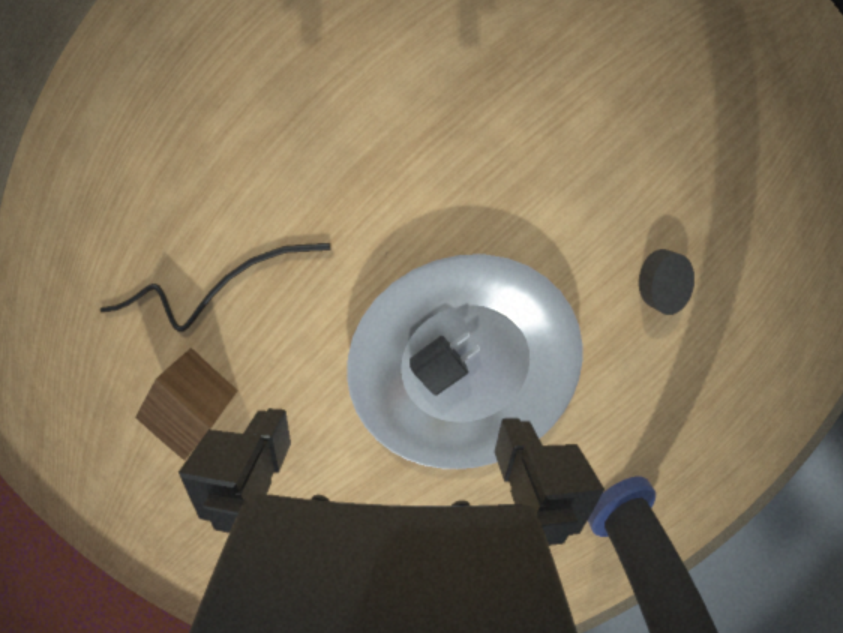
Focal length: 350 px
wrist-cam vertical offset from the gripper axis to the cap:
Up by 4.7 cm
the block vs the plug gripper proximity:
The plug
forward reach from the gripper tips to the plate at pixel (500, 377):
12.2 cm
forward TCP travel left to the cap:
10.6 cm
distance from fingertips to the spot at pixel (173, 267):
21.6 cm
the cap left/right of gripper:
Right
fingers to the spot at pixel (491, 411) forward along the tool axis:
12.3 cm
